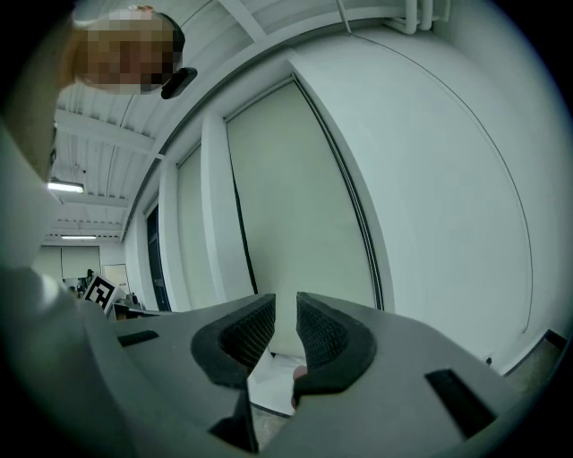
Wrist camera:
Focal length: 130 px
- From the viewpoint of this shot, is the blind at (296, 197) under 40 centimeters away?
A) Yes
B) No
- B)
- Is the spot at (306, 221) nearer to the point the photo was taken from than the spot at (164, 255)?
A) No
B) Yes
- B)
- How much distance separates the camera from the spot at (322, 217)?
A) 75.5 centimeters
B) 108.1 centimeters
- A)
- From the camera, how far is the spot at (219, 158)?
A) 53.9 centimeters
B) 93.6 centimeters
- B)
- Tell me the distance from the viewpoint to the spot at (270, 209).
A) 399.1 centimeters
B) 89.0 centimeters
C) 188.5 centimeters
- B)
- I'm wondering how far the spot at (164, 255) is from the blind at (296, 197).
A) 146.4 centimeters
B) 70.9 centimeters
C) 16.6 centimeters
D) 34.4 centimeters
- A)
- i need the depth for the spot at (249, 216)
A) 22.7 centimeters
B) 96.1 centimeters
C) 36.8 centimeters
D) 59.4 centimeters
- B)
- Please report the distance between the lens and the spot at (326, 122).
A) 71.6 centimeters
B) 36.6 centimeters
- A)
